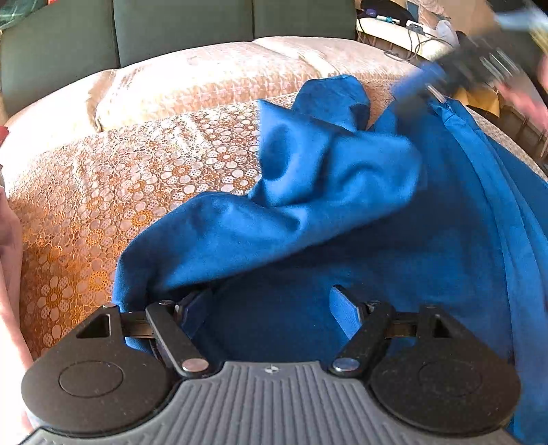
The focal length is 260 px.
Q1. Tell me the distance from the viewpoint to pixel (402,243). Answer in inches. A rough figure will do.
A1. approx. 7 in

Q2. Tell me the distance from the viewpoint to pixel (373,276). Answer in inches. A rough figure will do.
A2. approx. 6 in

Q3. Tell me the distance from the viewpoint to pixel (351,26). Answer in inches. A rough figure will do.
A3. approx. 41 in

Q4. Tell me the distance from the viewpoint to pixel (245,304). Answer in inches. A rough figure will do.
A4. approx. 6 in

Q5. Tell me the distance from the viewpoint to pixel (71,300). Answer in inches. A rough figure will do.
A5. approx. 6 in

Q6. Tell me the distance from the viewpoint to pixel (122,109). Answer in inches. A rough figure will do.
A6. approx. 19 in

